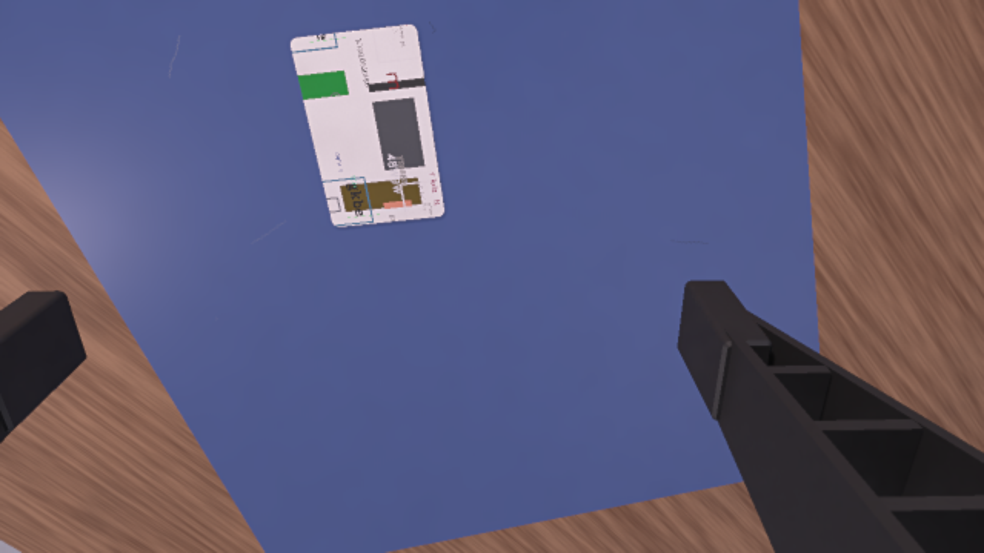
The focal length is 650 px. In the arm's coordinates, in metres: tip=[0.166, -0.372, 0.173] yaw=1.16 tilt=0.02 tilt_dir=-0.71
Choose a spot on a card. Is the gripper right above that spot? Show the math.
Card: pixel (371, 123)
Where the gripper would land: (447, 95)
Error right in the image: about -0.035 m
Error up in the image: about -0.012 m
Image right, in the arm's axes = (cos(yaw), sin(yaw)) = (cos(1.16), sin(1.16)) = (0.399, 0.917)
Image up, in the arm's axes = (-sin(yaw), cos(yaw)) = (-0.917, 0.399)
Move = error right * image right + error up * image up = -0.035 * (0.399, 0.917) + (-0.012) * (-0.917, 0.399) = (-0.003, -0.037) m
New position = tip + move = (0.166, -0.372) + (-0.003, -0.037) = (0.163, -0.409) m
Distance to move = sqrt((-0.003)^2 + (-0.037)^2) = 0.037 m
Lined up (within 0.02 m)? 0.037 >= 0.02, so no
